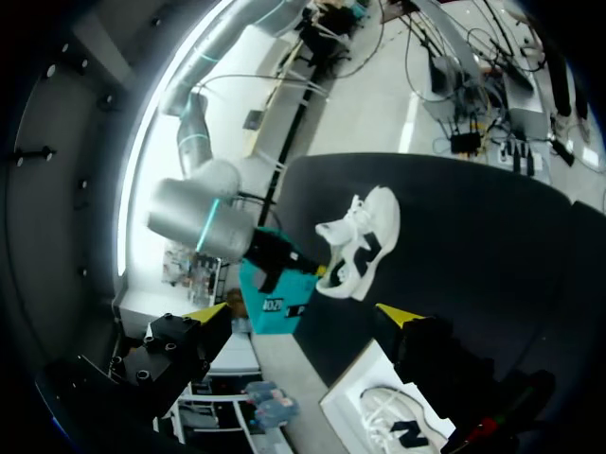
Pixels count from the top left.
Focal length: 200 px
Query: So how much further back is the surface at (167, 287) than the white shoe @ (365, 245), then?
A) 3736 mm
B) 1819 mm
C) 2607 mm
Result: C
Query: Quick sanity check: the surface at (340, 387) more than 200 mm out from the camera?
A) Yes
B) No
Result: A
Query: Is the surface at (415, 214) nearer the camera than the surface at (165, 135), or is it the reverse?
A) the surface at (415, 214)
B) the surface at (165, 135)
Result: A
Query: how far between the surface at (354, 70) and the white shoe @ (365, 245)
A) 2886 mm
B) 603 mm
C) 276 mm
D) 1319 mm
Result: A
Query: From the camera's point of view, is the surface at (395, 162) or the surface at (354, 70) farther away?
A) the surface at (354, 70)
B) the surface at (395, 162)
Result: A
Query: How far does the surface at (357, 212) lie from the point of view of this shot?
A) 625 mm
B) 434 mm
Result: B
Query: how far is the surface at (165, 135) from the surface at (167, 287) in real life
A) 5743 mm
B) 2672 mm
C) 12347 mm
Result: B
